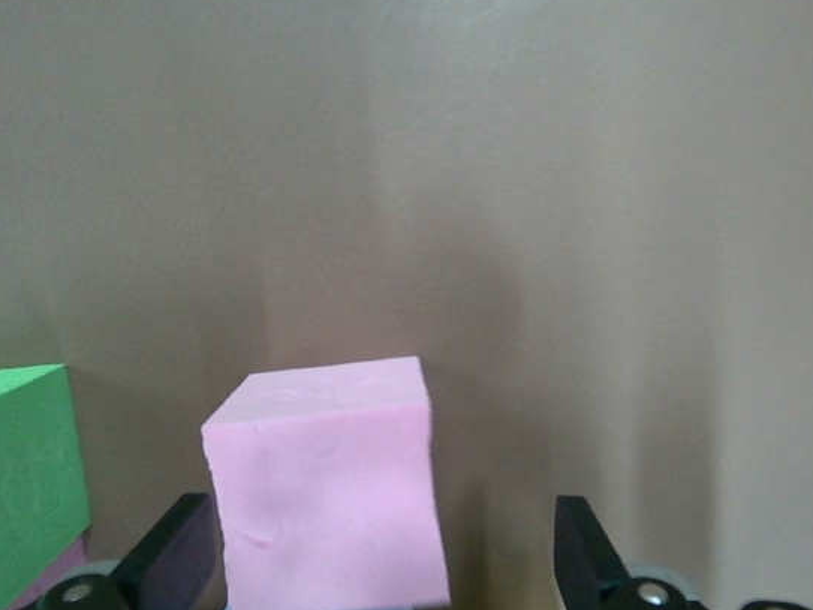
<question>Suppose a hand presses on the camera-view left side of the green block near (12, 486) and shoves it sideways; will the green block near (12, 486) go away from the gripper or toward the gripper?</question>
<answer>toward the gripper</answer>
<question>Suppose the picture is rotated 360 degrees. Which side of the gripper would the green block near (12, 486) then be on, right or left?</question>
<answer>left</answer>
